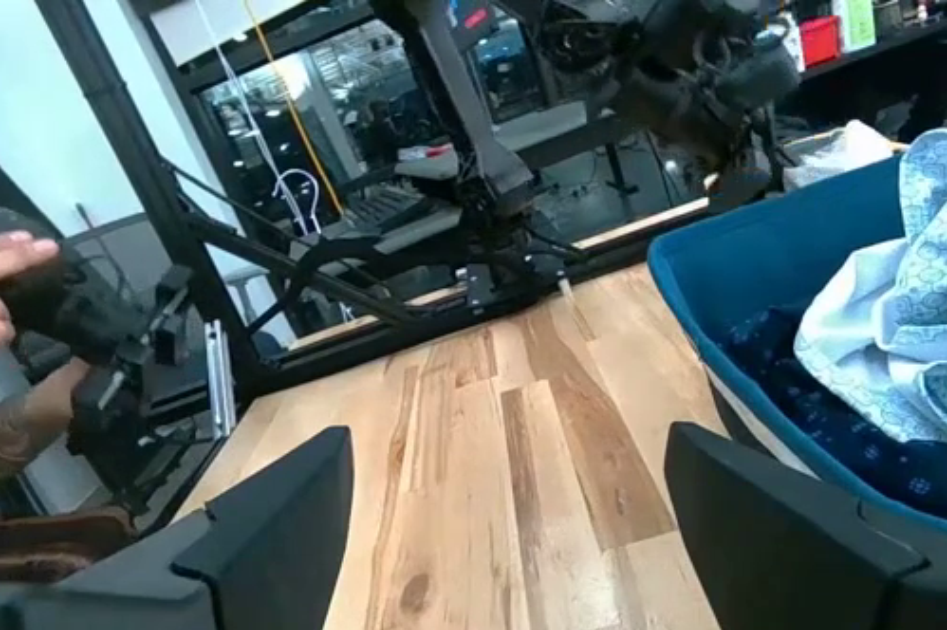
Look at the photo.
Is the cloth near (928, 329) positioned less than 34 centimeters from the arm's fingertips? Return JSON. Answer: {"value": true}
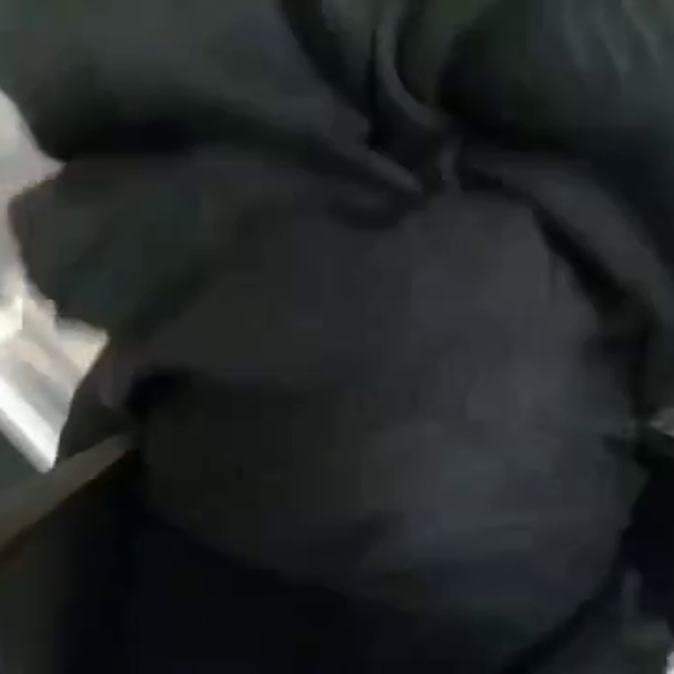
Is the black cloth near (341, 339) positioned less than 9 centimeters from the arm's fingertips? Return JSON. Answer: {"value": true}
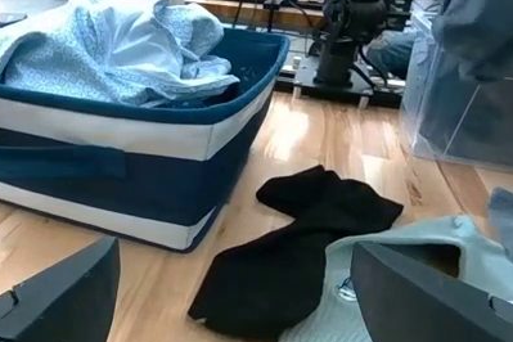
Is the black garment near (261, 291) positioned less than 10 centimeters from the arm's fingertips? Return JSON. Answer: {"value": false}
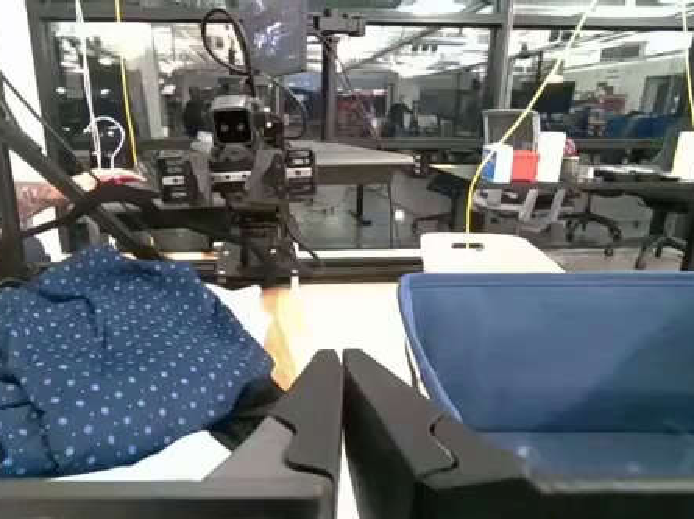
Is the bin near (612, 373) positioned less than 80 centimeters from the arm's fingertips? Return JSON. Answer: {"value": true}
